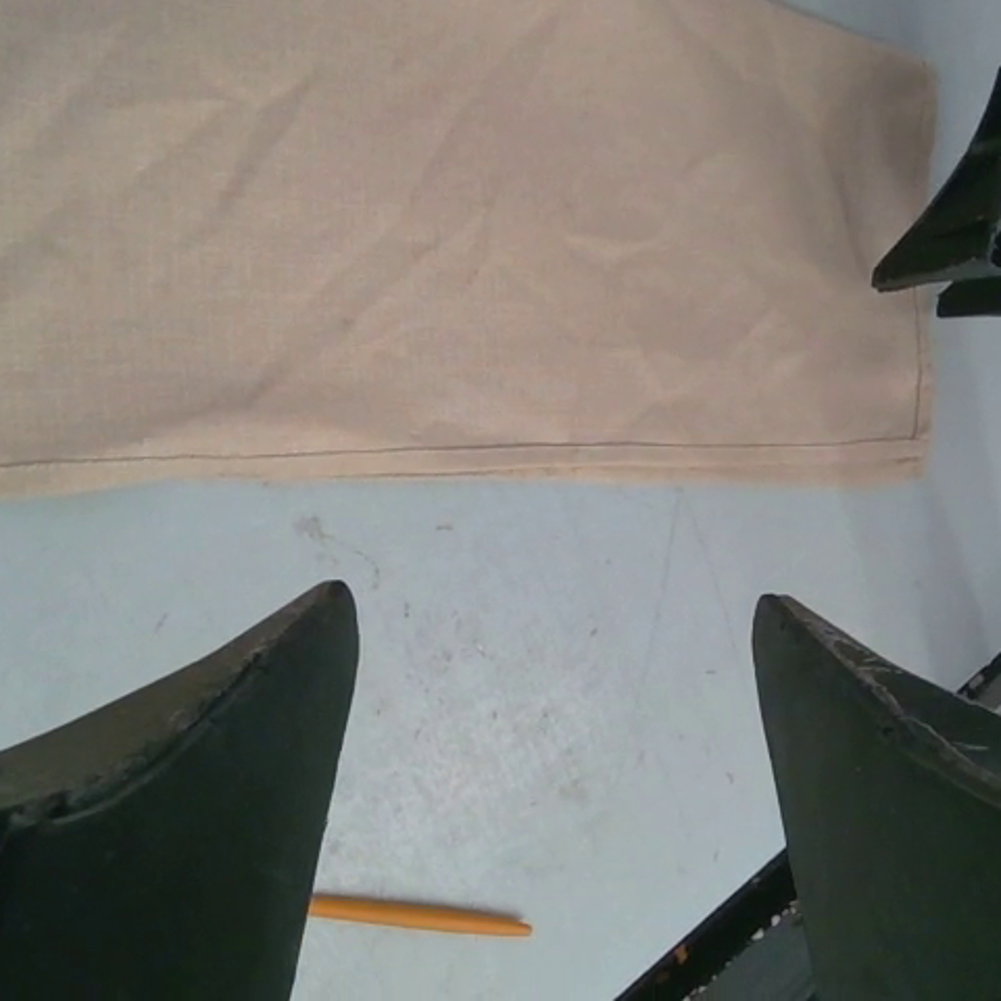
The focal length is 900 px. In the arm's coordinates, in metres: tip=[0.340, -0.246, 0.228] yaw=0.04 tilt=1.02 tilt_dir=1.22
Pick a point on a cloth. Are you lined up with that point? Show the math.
Cloth: pixel (334, 238)
Where the gripper would land if it went straight down: (248, 564)
Offset right in the image ≈ 0.031 m
Offset up in the image ≈ 0.127 m
Image right, in the arm's axes = (cos(yaw), sin(yaw)) = (cos(0.04), sin(0.04)) = (0.999, 0.040)
Image up, in the arm's axes = (-sin(yaw), cos(yaw)) = (-0.040, 0.999)
Move = offset right × image right + offset up × image up = 0.031 × (0.999, 0.040) + 0.127 × (-0.040, 0.999) = (0.026, 0.128) m
New position = tip + move = (0.340, -0.246) + (0.026, 0.128) = (0.366, -0.118) m
Length of the move = √(0.026² + 0.128²) = 0.131 m
Lined up (within 0.02 m)? 0.131 ≥ 0.02, so no
